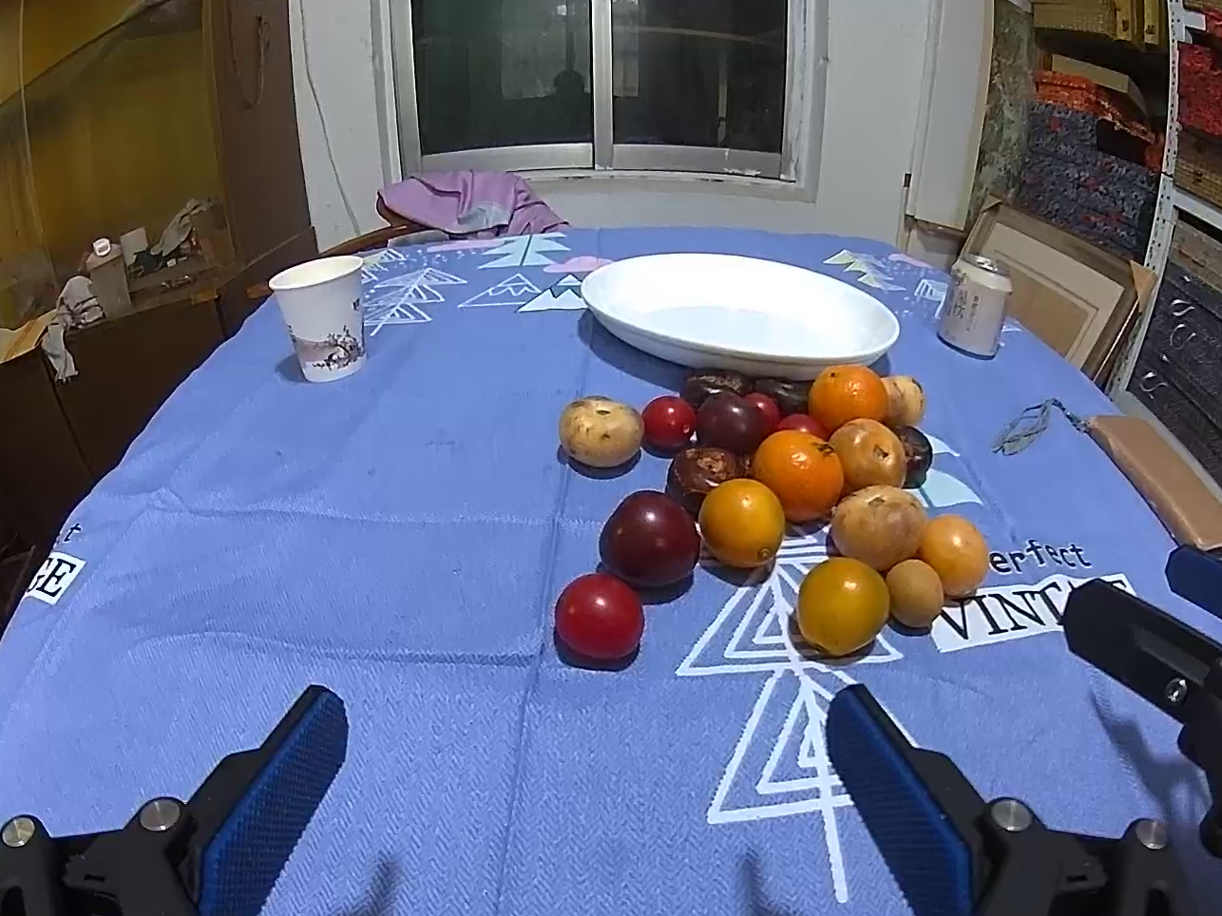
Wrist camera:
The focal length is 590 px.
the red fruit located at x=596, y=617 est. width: 3.2 cm.
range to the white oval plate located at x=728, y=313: 47.2 cm.
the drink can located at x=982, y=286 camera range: 40.8 cm.
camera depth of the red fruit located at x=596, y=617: 20.6 cm.
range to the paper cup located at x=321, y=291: 35.7 cm.
